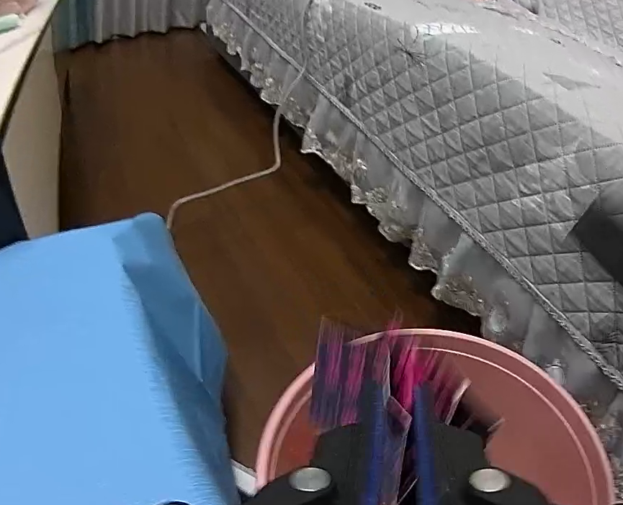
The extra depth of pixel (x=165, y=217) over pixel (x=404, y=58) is 10.1 in.
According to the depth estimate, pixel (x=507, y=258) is 20.8 in from the camera.
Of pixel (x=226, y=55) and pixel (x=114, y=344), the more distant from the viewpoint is pixel (x=226, y=55).
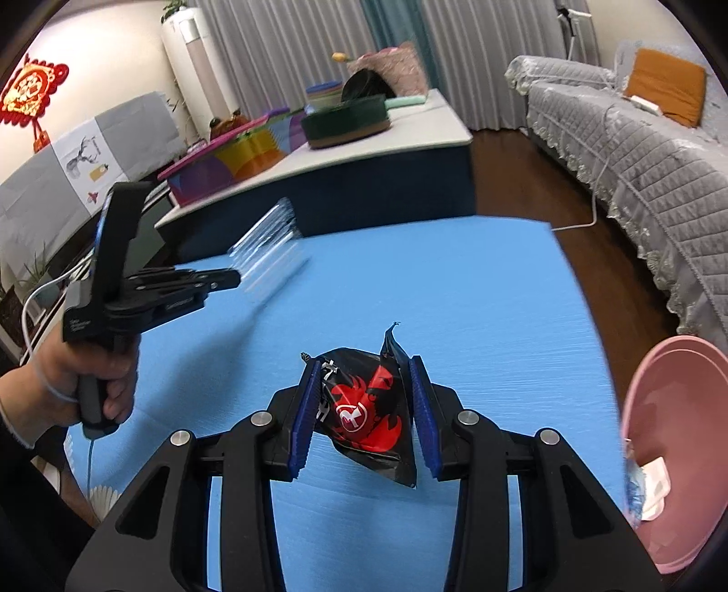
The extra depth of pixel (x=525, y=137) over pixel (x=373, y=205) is 43.5 in.
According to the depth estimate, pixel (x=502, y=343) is 7.6 in from the camera.
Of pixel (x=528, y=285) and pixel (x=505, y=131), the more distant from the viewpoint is pixel (x=505, y=131).
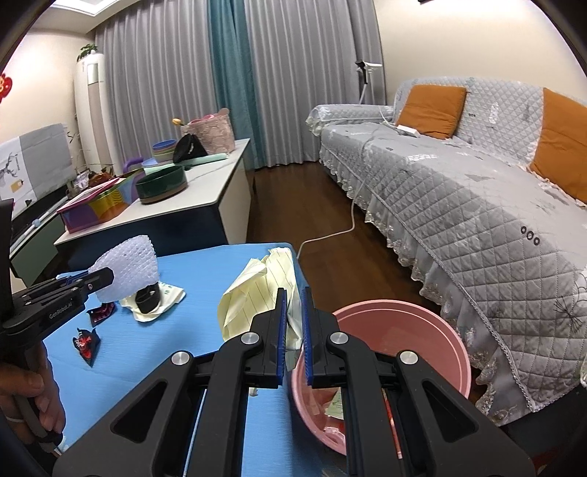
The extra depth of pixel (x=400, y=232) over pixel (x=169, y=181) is 9.0 in.
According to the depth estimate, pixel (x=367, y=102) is 73.7 in from the camera.
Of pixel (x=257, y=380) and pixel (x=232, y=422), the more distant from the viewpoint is pixel (x=257, y=380).
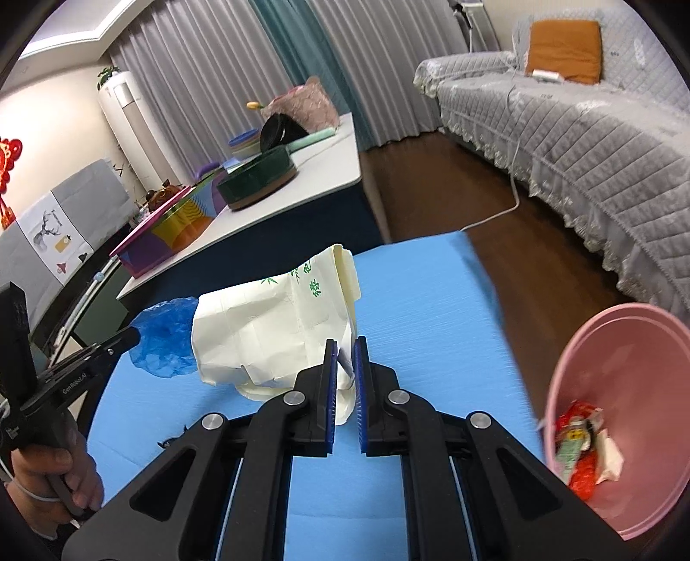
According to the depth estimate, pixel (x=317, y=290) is 5.9 in from the camera.
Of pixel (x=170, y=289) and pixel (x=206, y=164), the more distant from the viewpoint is pixel (x=206, y=164).
